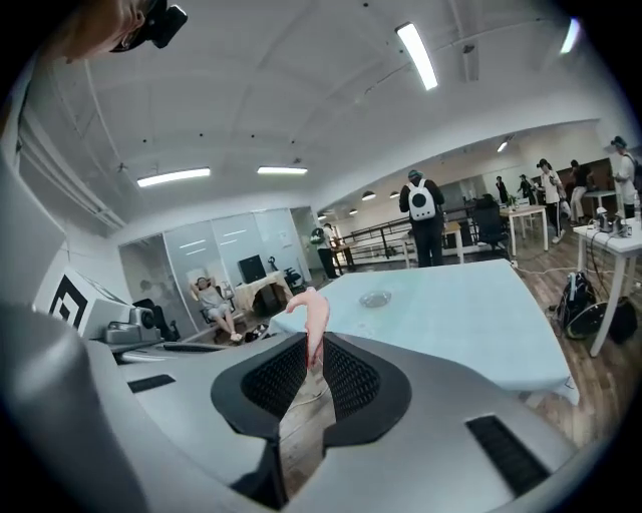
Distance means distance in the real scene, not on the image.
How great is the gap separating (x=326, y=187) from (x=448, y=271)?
164.71 inches

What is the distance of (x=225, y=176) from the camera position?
309.5 centimetres

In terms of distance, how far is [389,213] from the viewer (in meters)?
5.572

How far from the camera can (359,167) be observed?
3.392 metres

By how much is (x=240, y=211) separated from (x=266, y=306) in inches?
90.95

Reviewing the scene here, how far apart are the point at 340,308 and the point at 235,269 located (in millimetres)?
3163

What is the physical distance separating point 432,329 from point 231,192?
4.183 meters

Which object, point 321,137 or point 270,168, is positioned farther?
point 321,137

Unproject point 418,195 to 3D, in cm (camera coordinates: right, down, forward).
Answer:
(124.3, -77.2, 164.4)

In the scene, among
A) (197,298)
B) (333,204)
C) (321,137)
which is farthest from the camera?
(333,204)

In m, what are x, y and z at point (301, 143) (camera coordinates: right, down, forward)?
(-0.459, -2.741, 3.155)

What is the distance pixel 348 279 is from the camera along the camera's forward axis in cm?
123.0

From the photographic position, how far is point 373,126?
8.880 feet

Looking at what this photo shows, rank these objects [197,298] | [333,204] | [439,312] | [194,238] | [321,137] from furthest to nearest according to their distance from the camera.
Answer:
1. [333,204]
2. [321,137]
3. [194,238]
4. [197,298]
5. [439,312]

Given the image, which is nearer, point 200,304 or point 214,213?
point 200,304

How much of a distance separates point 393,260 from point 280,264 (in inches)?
114.11

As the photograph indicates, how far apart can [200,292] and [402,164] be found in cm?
479.2

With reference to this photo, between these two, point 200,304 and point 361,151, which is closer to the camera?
point 200,304

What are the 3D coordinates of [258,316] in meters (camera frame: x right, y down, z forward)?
(-1.265, 1.211, 2.847)

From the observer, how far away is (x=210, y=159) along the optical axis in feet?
8.231

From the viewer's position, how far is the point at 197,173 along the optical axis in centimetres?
189.1

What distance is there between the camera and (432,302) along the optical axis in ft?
1.764

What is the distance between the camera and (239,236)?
3.312m
